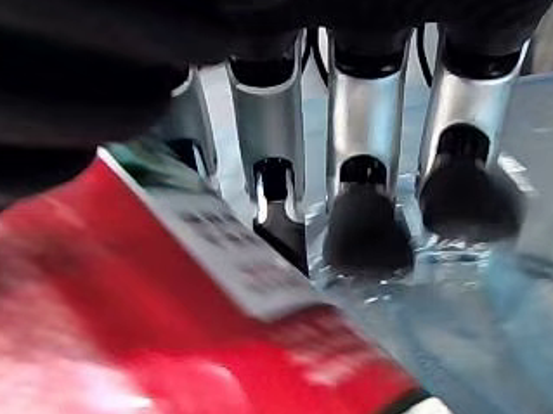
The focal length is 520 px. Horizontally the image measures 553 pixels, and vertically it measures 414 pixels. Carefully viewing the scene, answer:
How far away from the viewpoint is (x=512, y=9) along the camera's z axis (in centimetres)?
7.6

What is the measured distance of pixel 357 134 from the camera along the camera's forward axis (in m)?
0.129

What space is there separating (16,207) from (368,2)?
0.193 ft

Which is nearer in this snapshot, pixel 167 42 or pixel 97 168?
pixel 167 42

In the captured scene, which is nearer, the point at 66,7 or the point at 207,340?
the point at 66,7

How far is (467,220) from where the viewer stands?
116 millimetres

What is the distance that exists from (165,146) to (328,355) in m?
0.058

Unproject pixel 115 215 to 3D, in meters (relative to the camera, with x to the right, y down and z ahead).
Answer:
(-0.025, 0.001, 0.085)

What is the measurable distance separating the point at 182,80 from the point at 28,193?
0.022 m

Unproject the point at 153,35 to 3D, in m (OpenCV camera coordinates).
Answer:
(-0.012, -0.017, 0.054)

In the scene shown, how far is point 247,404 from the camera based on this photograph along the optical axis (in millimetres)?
69

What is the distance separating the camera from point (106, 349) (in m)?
0.072

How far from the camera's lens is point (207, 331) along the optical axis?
76 millimetres

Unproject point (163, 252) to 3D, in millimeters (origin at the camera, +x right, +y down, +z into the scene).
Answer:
(-17, 7, 83)

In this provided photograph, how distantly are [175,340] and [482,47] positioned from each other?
2.91 inches

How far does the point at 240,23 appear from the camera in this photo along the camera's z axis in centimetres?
7.7

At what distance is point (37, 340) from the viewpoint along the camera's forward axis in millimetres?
73

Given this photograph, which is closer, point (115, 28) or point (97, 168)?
point (115, 28)

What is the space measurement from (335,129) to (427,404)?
0.076 metres

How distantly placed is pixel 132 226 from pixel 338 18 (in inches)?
1.76

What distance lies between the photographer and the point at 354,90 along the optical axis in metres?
0.120
